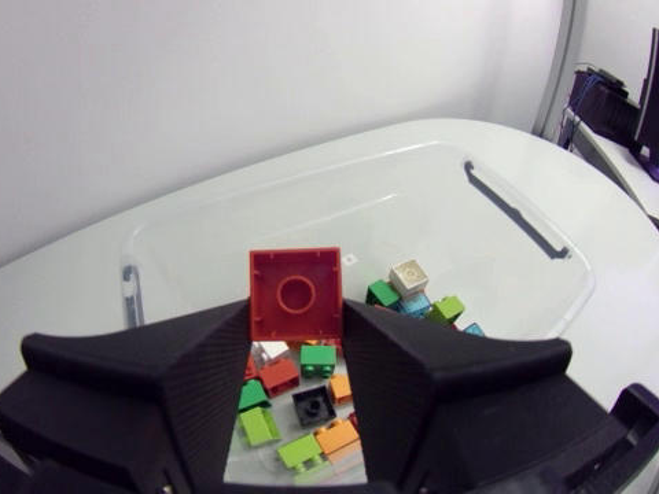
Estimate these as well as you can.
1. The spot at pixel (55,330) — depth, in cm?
Depth: 28cm.
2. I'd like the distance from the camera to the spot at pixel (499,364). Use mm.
43mm from the camera.
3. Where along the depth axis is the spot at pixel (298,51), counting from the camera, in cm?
It's roughly 45cm from the lens.
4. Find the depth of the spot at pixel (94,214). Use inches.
Roughly 16in.
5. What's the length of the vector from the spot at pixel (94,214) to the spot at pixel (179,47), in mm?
Estimated: 313mm.
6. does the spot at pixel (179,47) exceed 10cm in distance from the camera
yes
